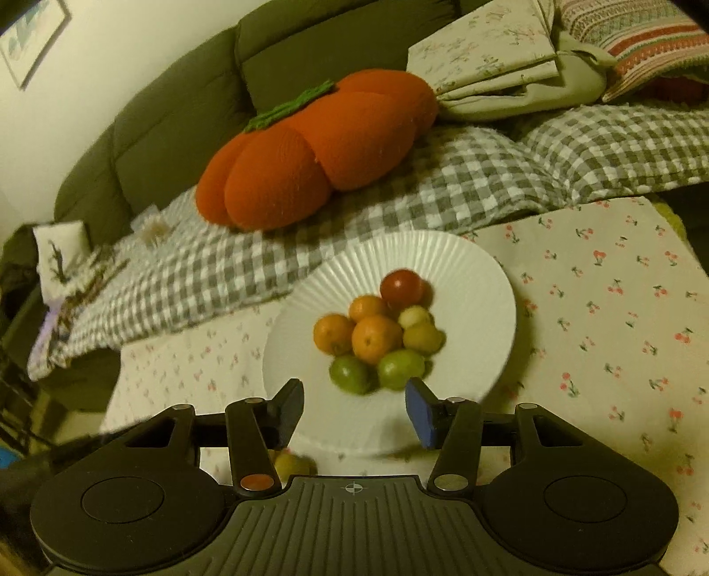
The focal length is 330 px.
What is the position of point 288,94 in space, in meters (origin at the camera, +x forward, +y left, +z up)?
(0.696, 0.169, 0.532)

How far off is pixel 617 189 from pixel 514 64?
0.746 feet

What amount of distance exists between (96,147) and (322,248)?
1209mm

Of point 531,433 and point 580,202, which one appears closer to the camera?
point 531,433

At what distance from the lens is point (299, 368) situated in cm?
27.9

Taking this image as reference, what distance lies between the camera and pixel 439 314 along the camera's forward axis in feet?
0.89

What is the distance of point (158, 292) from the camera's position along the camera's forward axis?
45.4cm

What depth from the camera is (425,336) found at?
245 mm

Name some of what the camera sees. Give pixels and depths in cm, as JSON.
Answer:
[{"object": "red tomato", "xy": [403, 286], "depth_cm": 27.0}, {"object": "white ribbed plate", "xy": [465, 275], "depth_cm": 26.2}]

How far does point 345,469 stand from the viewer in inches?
8.90

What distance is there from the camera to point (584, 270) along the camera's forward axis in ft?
0.79

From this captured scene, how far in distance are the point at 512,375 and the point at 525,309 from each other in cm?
6.3

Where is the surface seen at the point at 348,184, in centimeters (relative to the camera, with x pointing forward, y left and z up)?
(34.2, 0.8, 13.2)

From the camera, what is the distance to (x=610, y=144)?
0.864 ft

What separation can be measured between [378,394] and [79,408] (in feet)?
4.84

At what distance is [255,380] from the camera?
32.3 cm

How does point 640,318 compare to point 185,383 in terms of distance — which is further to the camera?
point 185,383
